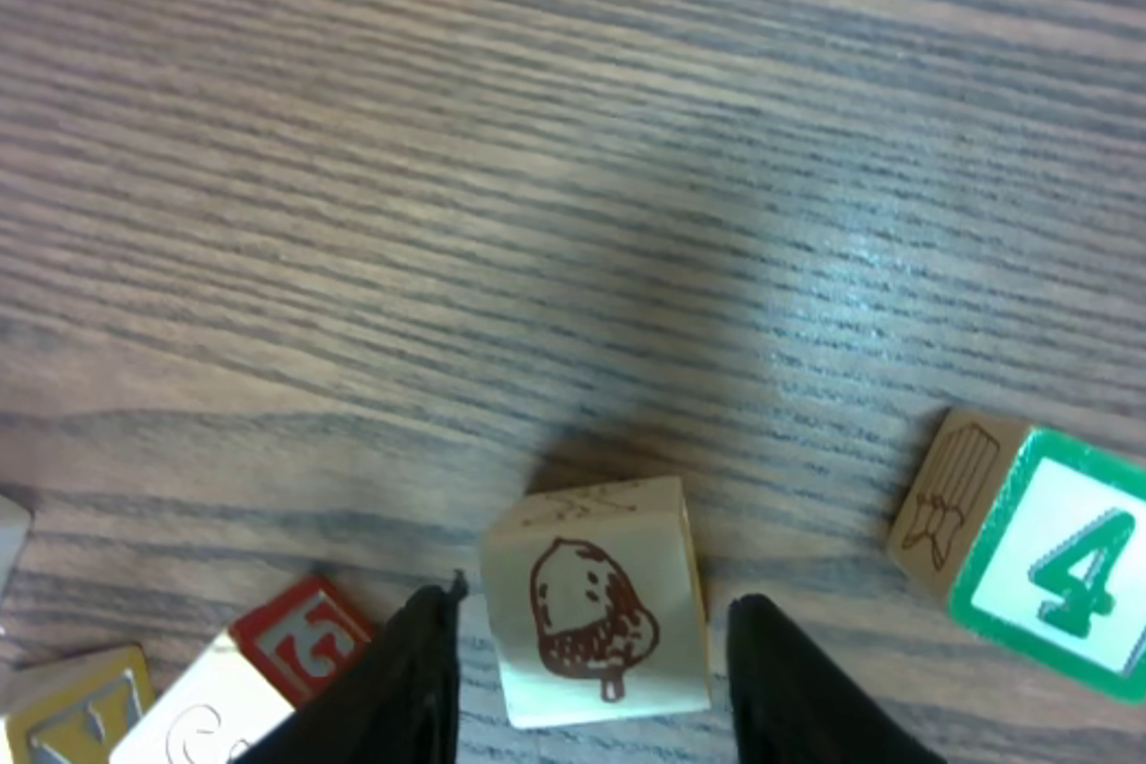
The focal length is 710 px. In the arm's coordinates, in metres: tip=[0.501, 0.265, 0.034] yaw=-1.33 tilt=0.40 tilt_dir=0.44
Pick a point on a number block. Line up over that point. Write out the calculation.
Number block: pixel (1068, 562)
Where the gripper would land: (611, 610)
Gap right in the picture ≈ 0.062 m
Gap up in the picture ≈ 0.009 m
Picture right, in the arm's axes = (cos(yaw), sin(yaw)) = (cos(-1.33), sin(-1.33)) = (0.238, -0.971)
Picture up, in the arm's axes = (-sin(yaw), cos(yaw)) = (0.971, 0.238)
Move = gap right × picture right + gap up × picture up = 0.062 × (0.238, -0.971) + 0.009 × (0.971, 0.238) = (0.023, -0.058) m
New position = tip + move = (0.501, 0.265) + (0.023, -0.058) = (0.524, 0.207) m
Length of the move = √(0.023² + (-0.058)²) = 0.062 m
Lined up before moving (within 0.02 m)? 0.062 ≥ 0.02, so no
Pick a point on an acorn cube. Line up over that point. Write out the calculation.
Acorn cube: pixel (583, 590)
Where the gripper would land: (611, 610)
Gap right in the picture ≈ -0.003 m
Gap up in the picture ≈ 0.003 m
Picture right, in the arm's axes = (cos(yaw), sin(yaw)) = (cos(-1.33), sin(-1.33)) = (0.238, -0.971)
Picture up, in the arm's axes = (-sin(yaw), cos(yaw)) = (0.971, 0.238)
Move = gap right × picture right + gap up × picture up = -0.003 × (0.238, -0.971) + 0.003 × (0.971, 0.238) = (0.002, 0.004) m
New position = tip + move = (0.501, 0.265) + (0.002, 0.004) = (0.503, 0.269) m
Length of the move = √(0.002² + 0.004²) = 0.004 m
Lined up before moving (within 0.02 m)? 0.004 < 0.02, so yes
